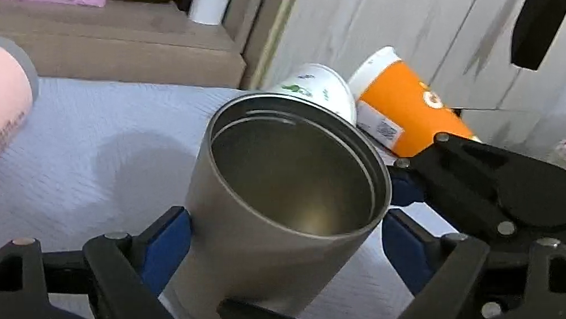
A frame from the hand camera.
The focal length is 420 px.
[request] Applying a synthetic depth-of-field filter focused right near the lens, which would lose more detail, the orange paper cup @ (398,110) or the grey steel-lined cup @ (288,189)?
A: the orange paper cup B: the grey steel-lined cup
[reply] A
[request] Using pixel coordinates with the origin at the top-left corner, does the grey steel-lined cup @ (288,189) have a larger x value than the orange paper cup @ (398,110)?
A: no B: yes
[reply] A
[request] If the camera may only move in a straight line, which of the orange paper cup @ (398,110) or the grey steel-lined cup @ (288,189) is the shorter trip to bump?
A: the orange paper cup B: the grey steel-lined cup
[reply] B
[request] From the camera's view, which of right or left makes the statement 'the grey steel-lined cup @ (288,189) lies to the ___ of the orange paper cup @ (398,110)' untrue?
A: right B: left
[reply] A
